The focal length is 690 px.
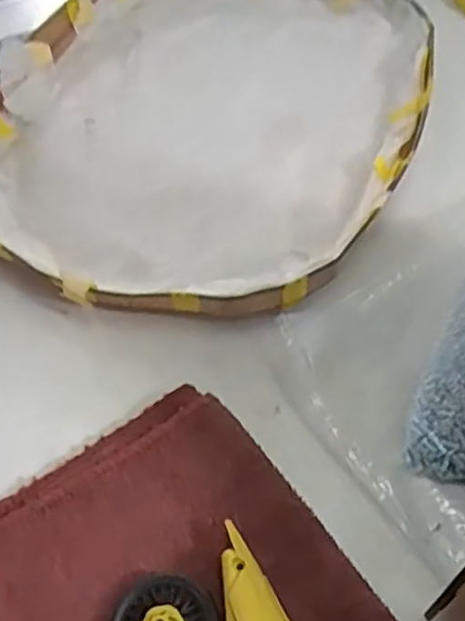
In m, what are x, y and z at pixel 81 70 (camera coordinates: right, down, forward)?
(-0.095, -0.150, 0.438)

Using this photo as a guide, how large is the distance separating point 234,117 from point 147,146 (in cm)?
5.3

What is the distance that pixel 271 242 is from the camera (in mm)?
344

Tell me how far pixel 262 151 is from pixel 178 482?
19.9cm

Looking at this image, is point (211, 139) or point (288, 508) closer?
point (288, 508)

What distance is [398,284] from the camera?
0.308 m

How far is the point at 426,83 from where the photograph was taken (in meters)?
0.401

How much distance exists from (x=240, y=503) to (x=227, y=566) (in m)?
0.033

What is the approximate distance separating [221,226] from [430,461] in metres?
0.155

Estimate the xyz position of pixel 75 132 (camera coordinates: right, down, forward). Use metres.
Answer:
(-0.091, -0.103, 0.404)

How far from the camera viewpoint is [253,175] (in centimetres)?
37.6

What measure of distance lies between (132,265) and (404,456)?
15.8cm

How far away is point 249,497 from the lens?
266 mm

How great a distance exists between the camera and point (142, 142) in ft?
1.313

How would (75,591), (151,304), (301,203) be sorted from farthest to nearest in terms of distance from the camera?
(301,203) → (151,304) → (75,591)

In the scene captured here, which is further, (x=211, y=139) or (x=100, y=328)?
(x=211, y=139)

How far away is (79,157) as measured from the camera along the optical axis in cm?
39.6

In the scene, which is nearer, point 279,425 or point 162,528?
point 162,528

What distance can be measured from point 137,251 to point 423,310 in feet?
0.469

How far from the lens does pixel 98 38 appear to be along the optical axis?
0.455 m

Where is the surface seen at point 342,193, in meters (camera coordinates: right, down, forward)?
(0.059, -0.063, 0.372)

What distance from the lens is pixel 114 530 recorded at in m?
0.261

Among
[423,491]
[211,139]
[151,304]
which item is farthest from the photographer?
[211,139]
